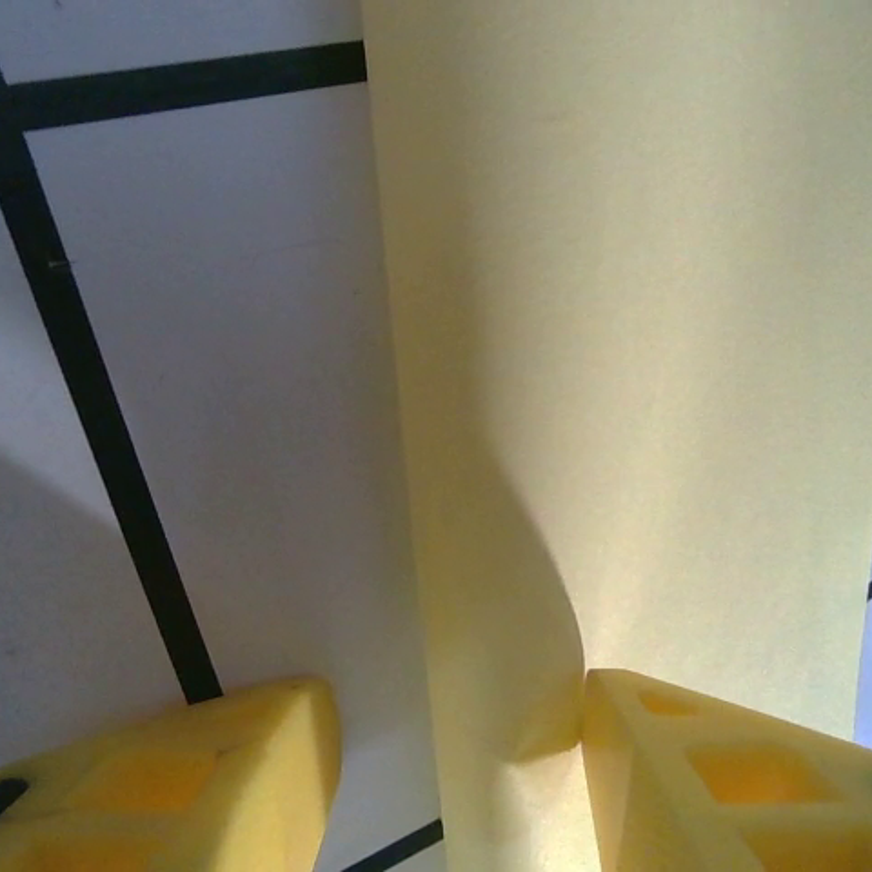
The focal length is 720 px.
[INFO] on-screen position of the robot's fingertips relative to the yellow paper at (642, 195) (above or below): Below.
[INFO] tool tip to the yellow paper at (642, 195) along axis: 0.029 metres.
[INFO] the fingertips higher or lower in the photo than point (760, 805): Higher.
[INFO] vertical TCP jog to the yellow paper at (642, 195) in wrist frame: Up 0.059 metres.
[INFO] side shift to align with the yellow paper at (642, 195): Right 0.025 metres.
